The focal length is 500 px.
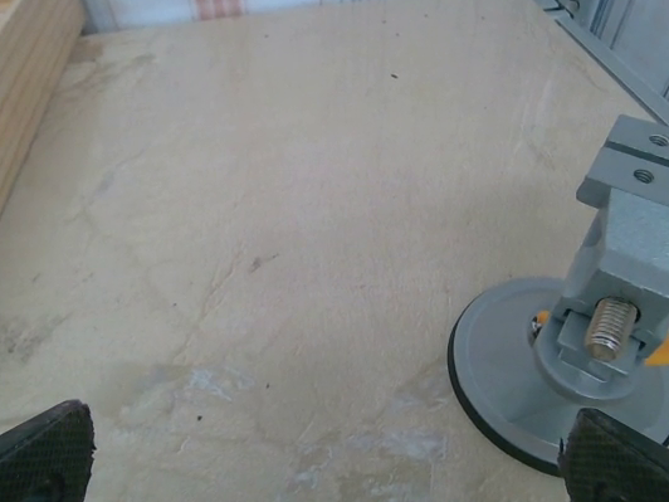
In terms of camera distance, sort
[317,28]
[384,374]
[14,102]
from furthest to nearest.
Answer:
[317,28]
[14,102]
[384,374]

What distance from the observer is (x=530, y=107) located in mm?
284

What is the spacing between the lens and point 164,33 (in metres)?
0.367

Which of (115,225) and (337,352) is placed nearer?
(337,352)

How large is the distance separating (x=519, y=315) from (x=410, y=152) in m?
0.111

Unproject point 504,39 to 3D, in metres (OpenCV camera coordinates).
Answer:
(0.115, -0.142, 0.338)

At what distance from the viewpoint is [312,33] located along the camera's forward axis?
1.170ft

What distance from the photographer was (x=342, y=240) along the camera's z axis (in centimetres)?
22.0

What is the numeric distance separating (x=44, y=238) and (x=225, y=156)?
0.097 metres

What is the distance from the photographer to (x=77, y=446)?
0.085 meters

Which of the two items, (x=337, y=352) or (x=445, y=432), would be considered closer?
(x=445, y=432)

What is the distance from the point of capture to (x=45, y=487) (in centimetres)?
7.7

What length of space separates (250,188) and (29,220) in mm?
109

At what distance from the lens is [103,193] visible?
0.816ft

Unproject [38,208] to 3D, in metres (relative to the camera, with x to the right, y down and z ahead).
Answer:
(-0.148, -0.021, 0.244)

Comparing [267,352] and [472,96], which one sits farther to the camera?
[472,96]

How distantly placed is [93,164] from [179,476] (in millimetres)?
181

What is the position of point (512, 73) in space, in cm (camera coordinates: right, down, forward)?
(10.9, -10.9, 30.8)

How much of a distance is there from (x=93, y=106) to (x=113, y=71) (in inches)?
1.69

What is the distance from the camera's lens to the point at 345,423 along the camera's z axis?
16.5cm

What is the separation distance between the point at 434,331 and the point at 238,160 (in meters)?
0.139

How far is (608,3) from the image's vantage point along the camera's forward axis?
1.372 feet

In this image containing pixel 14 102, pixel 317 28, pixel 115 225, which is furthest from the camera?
pixel 317 28
